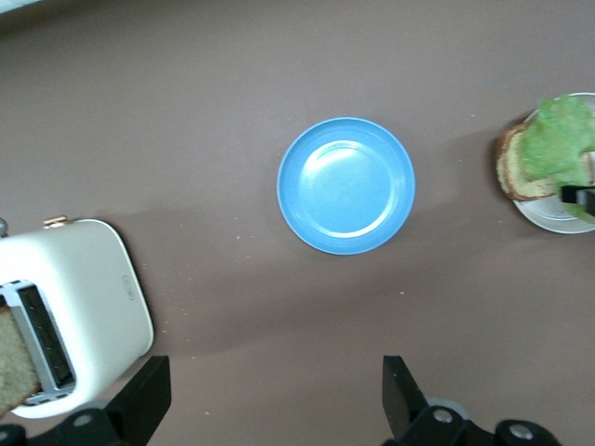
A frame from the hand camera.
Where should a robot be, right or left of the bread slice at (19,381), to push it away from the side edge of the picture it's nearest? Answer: Left
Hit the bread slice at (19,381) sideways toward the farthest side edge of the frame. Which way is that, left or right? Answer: Right
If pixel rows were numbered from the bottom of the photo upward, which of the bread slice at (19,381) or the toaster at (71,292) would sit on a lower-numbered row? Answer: The bread slice
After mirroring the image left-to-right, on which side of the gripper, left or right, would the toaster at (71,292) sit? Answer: Right
